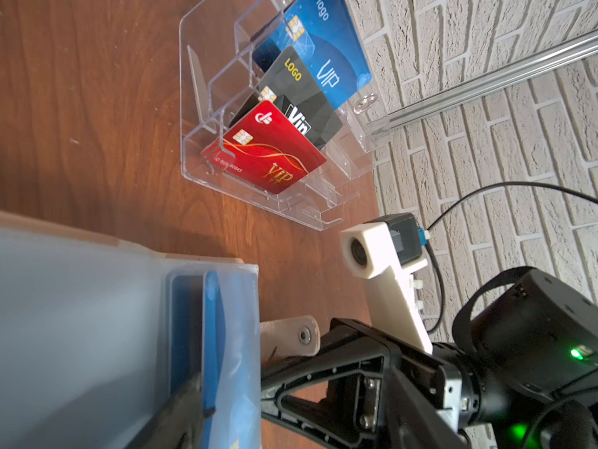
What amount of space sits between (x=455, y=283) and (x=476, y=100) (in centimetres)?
45.2

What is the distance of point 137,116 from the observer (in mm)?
132

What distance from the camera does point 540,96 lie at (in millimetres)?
635

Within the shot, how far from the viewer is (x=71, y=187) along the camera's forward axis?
3.99 inches

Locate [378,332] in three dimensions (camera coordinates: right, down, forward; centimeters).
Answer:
(5.6, 7.1, 18.1)

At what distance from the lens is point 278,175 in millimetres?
210

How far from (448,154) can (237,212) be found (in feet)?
2.308

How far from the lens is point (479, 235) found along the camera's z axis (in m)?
0.646

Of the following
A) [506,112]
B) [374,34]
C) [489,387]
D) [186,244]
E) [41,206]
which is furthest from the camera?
[506,112]

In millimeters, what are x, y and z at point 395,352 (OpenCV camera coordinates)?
(60, 75, 160)

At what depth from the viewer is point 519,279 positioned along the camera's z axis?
178mm

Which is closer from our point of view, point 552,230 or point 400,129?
point 552,230

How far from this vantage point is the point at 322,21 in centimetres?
16.3

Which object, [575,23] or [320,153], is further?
[575,23]

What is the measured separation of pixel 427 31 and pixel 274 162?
50.6 centimetres

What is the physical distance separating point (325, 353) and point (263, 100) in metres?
0.146

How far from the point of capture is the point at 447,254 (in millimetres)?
672

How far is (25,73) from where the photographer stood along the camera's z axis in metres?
0.096

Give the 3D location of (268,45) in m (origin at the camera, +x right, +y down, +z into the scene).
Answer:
(-0.018, -0.096, 0.153)

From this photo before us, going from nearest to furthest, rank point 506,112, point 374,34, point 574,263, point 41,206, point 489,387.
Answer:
point 41,206, point 489,387, point 374,34, point 574,263, point 506,112

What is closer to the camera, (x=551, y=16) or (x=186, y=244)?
(x=186, y=244)

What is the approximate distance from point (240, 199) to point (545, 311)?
0.207m
